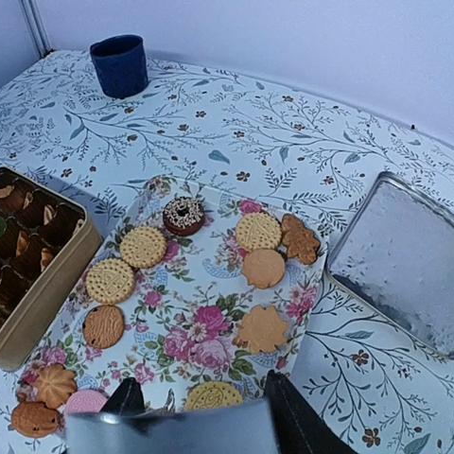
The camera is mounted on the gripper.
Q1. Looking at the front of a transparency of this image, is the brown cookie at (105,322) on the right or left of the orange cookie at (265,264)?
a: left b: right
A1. a

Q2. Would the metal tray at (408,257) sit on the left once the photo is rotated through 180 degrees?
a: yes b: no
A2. a

